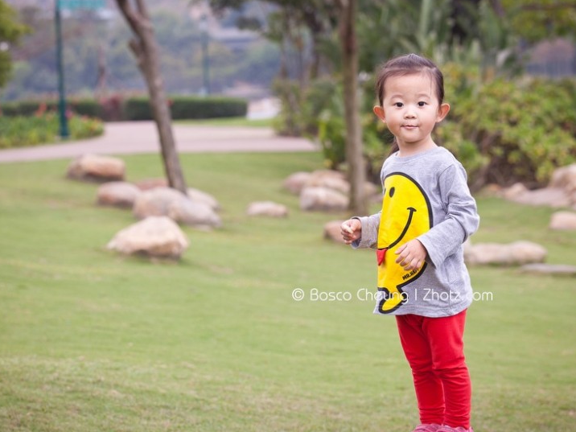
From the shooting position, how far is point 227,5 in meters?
28.7

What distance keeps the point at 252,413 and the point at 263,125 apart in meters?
29.8

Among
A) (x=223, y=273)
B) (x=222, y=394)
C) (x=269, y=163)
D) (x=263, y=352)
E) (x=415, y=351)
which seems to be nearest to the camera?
(x=415, y=351)

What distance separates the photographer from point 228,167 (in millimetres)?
18285

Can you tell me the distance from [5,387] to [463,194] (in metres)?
2.72

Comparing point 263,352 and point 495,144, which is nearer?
point 263,352

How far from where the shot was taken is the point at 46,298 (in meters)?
6.77

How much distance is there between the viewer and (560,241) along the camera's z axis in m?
12.0

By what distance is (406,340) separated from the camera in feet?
10.1

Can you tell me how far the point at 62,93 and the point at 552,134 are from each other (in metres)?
13.6

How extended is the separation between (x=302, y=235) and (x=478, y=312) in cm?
464

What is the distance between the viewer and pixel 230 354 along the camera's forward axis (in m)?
5.68

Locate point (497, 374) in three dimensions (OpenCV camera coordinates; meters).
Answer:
(1.37, 1.04, 5.64)

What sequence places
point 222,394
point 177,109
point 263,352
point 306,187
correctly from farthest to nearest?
point 177,109 > point 306,187 > point 263,352 > point 222,394

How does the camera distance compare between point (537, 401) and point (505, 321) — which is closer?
point (537, 401)

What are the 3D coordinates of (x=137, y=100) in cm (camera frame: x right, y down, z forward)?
(-672, -519, 3882)

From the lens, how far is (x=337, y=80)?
20.4 m

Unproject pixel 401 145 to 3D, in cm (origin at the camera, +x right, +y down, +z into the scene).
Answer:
(40, -25, 303)

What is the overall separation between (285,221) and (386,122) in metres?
10.3

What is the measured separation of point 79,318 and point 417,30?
47.4 feet

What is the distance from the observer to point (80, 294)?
7.06 m

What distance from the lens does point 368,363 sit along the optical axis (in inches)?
227

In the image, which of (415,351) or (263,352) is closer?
(415,351)
